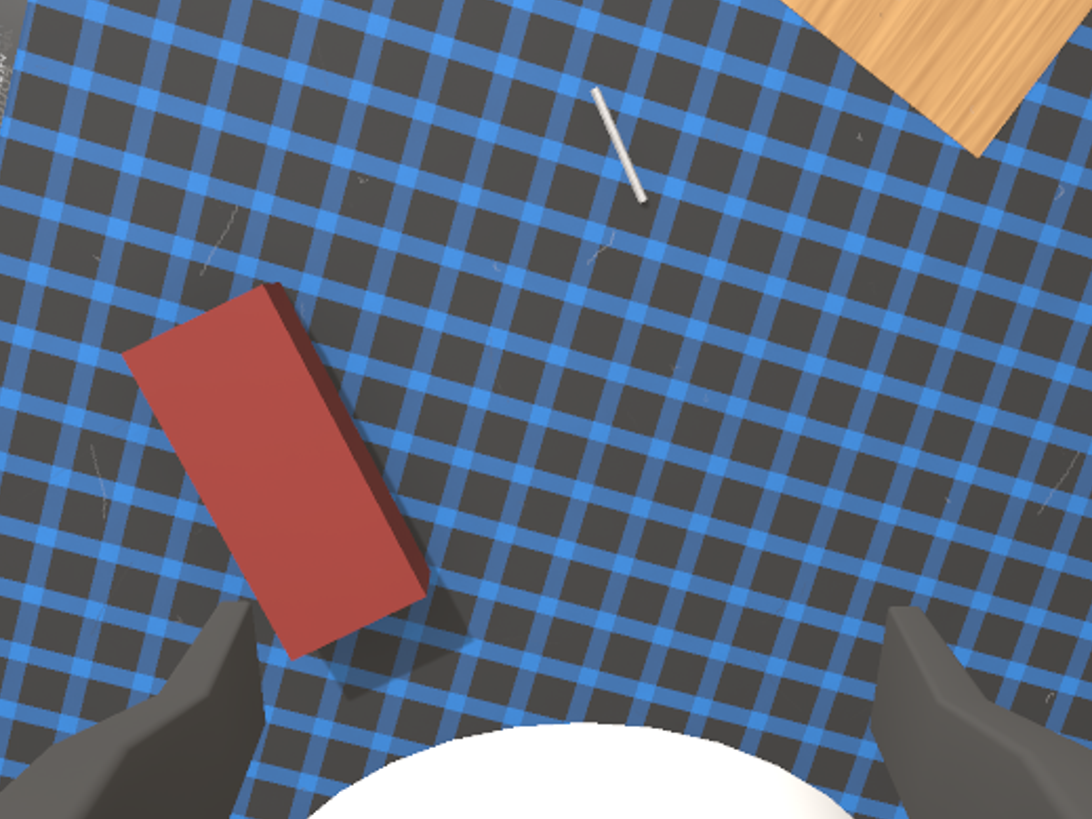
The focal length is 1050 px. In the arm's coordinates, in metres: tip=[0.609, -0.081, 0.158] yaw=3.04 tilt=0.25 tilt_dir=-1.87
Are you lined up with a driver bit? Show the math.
Driver bit: at (619, 146)
Where the gripper would land: (520, 413)
Error right in the image ≈ 0.036 m
Error up in the image ≈ 0.100 m
Image right, in the arm's axes = (cos(yaw), sin(yaw)) = (cos(3.04), sin(3.04)) = (-0.995, 0.101)
Image up, in the arm's axes = (-sin(yaw), cos(yaw)) = (-0.101, -0.995)
Move = error right * image right + error up * image up = 0.036 * (-0.995, 0.101) + 0.100 * (-0.101, -0.995) = (-0.046, -0.096) m
Goal = tip + move = (0.609, -0.081) + (-0.046, -0.096) = (0.563, -0.177) m
Distance to move = sqrt((-0.046)^2 + (-0.096)^2) = 0.106 m
Lined up (within 0.02 m)? 0.106 >= 0.02, so no
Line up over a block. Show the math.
Block: at (280, 468)
Where the gripper would land: (520, 413)
Error right in the image ≈ -0.086 m
Error up in the image ≈ -0.015 m
Image right, in the arm's axes = (cos(yaw), sin(yaw)) = (cos(3.04), sin(3.04)) = (-0.995, 0.101)
Image up, in the arm's axes = (-sin(yaw), cos(yaw)) = (-0.101, -0.995)
Move = error right * image right + error up * image up = -0.086 * (-0.995, 0.101) + (-0.015) * (-0.101, -0.995) = (0.087, 0.006) m
Goal = tip + move = (0.609, -0.081) + (0.087, 0.006) = (0.696, -0.075) m
Distance to move = sqrt(0.087^2 + 0.006^2) = 0.087 m
Lined up before moving (within 0.02 m)? 0.087 >= 0.02, so no
